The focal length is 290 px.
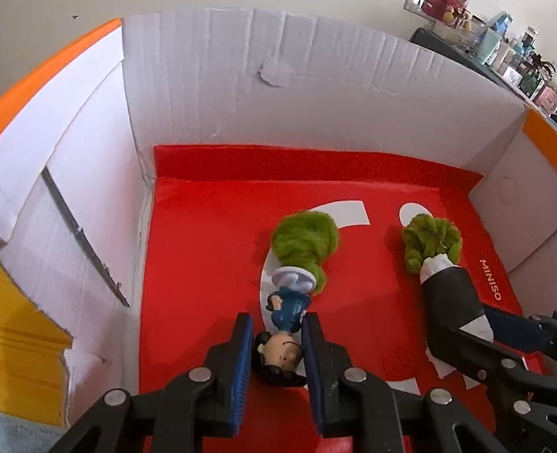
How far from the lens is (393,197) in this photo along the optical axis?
19.5 cm

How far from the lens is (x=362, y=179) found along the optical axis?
0.635ft

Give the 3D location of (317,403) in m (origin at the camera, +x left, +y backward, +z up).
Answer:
(-0.011, -0.069, -0.050)

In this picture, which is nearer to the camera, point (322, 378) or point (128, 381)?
point (322, 378)

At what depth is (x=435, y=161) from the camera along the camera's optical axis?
0.613 ft

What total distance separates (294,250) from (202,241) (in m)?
0.05

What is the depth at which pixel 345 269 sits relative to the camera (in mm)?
154

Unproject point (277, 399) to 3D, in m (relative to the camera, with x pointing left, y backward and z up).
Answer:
(0.001, -0.107, -0.075)

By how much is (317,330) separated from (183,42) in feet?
0.46

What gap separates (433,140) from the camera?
172 mm

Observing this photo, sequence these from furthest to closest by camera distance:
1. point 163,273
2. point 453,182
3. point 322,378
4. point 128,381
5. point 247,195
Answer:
point 453,182 → point 247,195 → point 163,273 → point 128,381 → point 322,378

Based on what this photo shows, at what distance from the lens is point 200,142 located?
155mm

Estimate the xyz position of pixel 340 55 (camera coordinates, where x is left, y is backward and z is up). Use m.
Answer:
(-0.032, -0.128, 0.090)

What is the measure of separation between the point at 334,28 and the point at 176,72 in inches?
3.19

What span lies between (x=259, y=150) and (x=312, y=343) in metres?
0.11

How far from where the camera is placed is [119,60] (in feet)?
0.33

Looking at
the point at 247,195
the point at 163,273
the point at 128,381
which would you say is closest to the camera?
the point at 128,381

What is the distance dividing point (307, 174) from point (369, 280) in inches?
3.07

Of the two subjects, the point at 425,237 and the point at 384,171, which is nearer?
the point at 425,237

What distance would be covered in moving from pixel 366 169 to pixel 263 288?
10.9cm

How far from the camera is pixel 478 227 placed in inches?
7.70

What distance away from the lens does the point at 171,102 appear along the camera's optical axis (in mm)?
132

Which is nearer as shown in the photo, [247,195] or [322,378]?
[322,378]
